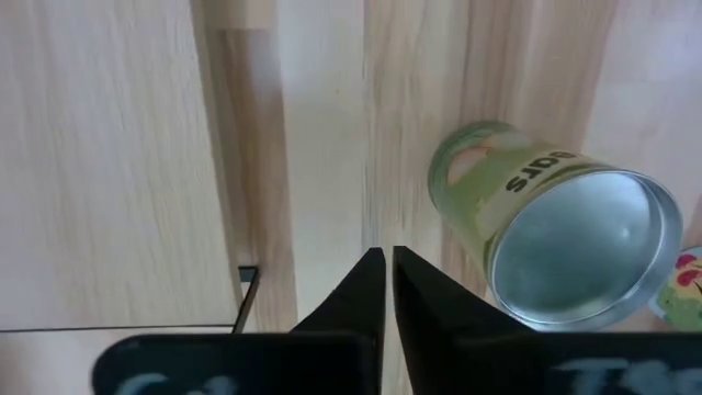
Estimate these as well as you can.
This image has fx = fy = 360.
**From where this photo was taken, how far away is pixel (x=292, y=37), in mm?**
approximately 181 millimetres

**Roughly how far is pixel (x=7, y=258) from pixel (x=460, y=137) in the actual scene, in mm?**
approximately 236 millimetres

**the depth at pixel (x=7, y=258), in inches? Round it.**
approximately 7 inches

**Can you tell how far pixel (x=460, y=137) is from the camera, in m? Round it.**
approximately 0.20 metres

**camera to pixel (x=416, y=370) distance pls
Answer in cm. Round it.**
approximately 8 centimetres

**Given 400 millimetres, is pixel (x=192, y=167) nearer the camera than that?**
yes

